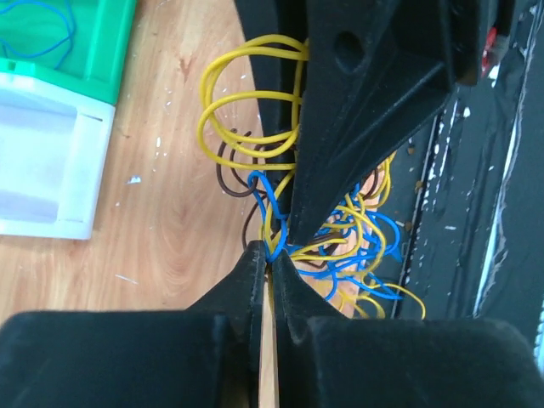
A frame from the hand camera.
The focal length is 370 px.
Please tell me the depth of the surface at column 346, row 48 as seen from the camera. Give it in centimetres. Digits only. 8.6
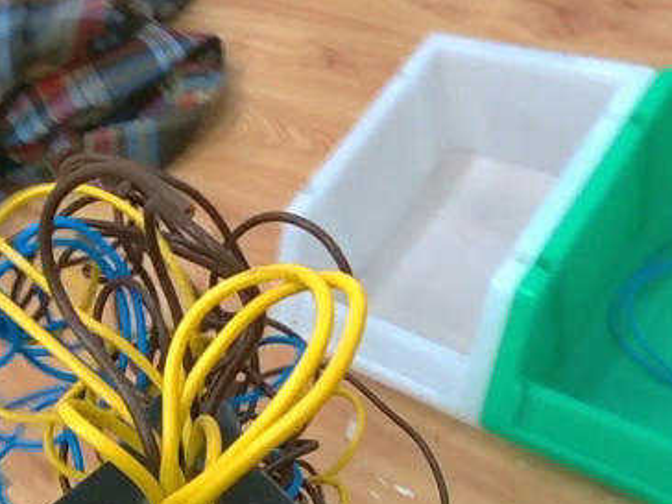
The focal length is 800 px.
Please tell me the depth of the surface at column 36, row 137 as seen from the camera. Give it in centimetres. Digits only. 55.6
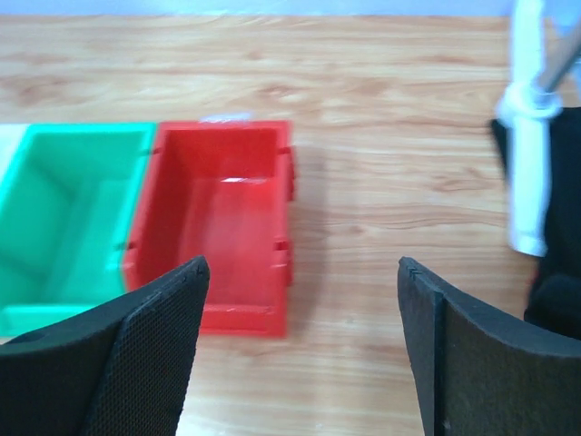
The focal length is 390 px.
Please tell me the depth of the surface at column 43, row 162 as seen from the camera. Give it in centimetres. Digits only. 37.5
